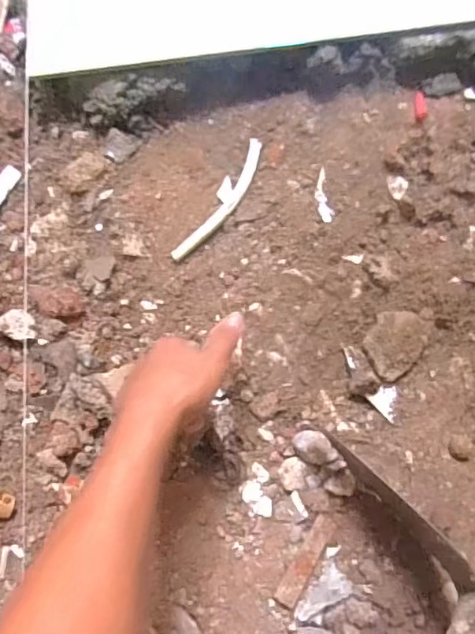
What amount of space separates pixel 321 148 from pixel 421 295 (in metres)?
0.175

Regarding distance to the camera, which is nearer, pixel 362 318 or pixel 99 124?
pixel 362 318

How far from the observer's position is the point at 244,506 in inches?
18.93

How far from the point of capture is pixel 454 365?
18.72 inches

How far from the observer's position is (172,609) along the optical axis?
47.2cm

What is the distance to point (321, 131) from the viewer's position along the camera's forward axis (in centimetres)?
52.3

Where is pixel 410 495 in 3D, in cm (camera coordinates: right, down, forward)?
(15.1, 15.7, 45.2)

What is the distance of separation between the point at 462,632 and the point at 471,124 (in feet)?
1.444

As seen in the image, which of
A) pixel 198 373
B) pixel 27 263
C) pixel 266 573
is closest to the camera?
pixel 198 373

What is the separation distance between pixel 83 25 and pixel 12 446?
0.451m

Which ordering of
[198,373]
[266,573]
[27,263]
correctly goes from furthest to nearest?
[27,263] → [266,573] → [198,373]

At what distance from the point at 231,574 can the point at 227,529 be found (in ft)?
0.127

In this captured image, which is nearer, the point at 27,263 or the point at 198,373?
the point at 198,373

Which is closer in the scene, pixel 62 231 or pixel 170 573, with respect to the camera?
pixel 170 573

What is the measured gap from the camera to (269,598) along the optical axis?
1.500 feet

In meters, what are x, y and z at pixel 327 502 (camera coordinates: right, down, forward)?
(0.081, 0.168, 0.465)

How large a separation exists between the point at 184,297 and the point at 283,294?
99mm

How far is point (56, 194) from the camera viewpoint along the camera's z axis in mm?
551

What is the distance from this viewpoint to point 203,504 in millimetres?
492

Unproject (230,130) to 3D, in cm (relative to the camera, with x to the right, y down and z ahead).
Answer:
(-0.8, -19.4, 54.4)

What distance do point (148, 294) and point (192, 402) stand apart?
19.7 centimetres

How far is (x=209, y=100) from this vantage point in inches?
21.69

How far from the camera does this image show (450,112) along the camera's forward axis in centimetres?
51.0
